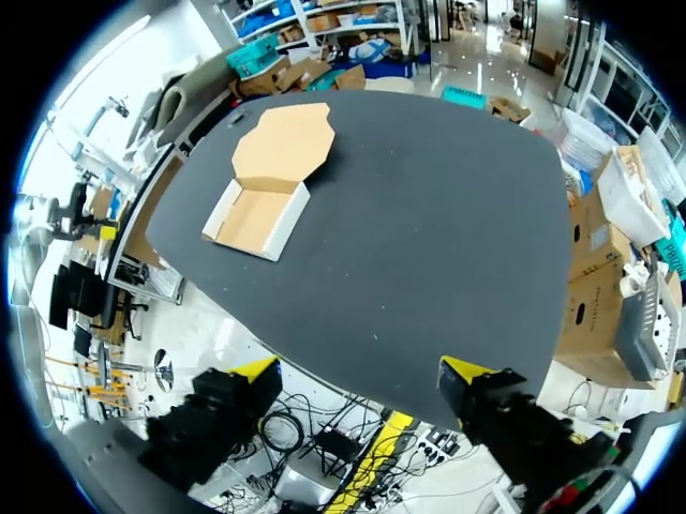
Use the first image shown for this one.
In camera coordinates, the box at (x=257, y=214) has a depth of 16.3 in.
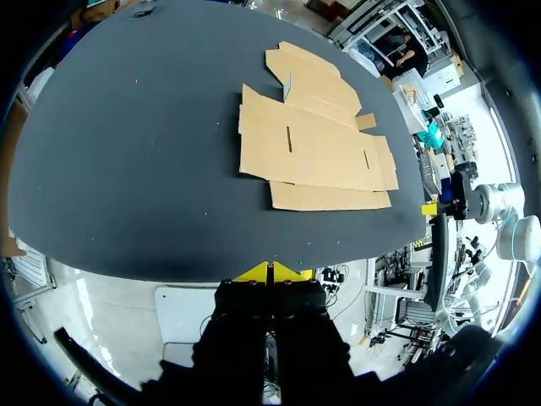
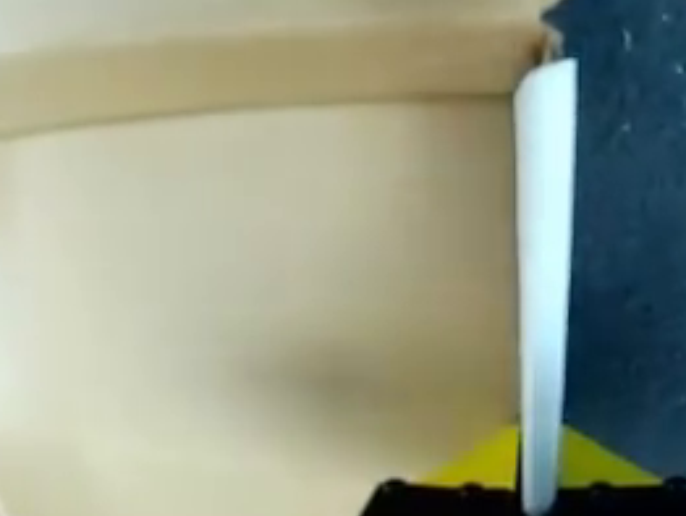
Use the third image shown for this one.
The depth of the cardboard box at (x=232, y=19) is 3.8 in.
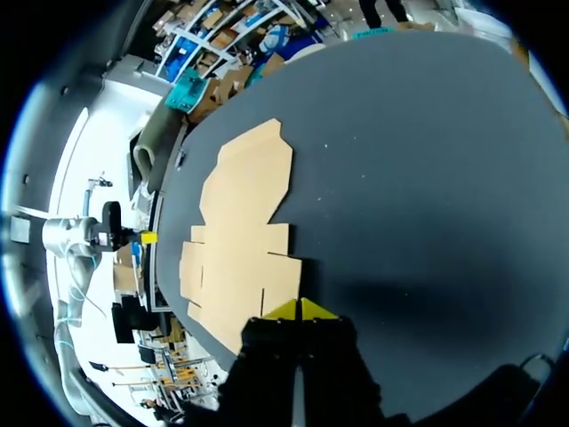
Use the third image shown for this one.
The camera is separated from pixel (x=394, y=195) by 3.7 in.
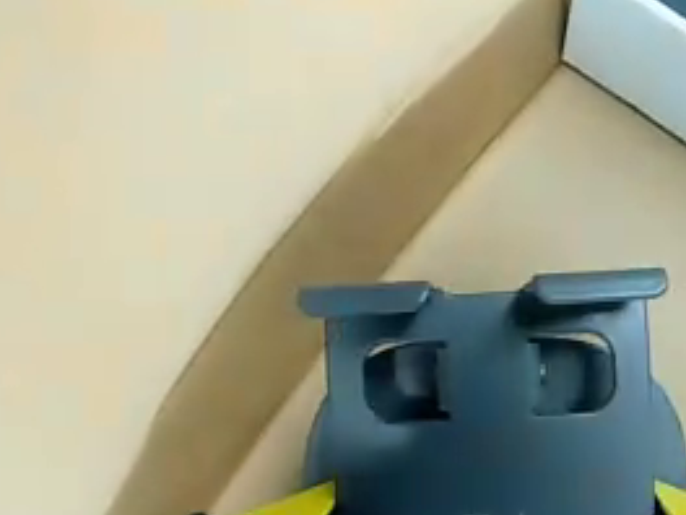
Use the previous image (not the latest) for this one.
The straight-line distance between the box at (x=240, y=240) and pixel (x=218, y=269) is 3.3 in.
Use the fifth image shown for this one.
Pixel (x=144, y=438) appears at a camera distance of 4.0 in.
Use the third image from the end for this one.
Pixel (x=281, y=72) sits 3.8 in from the camera.
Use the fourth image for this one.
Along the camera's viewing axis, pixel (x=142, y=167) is 58.0 in out.
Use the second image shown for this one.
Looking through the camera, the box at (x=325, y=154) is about 10.8 in away.
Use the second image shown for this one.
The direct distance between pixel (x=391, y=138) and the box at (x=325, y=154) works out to 13.3 in.
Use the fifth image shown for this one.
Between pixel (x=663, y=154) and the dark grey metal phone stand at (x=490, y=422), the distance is 3.2 in.
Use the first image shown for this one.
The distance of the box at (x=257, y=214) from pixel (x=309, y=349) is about 11.2 in.
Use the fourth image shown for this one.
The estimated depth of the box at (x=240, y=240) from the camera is 11.1 in.
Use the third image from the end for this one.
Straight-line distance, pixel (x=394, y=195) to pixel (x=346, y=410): 1.7 in.
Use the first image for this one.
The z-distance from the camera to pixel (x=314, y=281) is 13.6 in.
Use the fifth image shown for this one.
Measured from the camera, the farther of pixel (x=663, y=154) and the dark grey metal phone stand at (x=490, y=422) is pixel (x=663, y=154).
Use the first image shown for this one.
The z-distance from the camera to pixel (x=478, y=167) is 14.1 in.
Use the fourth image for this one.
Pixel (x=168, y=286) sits 20.2 in from the camera.
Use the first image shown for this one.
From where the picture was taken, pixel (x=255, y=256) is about 15.2 in away.
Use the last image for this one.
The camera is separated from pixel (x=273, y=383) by 4.9 in.
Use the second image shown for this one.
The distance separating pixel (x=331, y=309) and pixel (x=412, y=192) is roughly 43.9 in.
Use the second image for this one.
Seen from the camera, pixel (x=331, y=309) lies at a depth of 44.4 in.
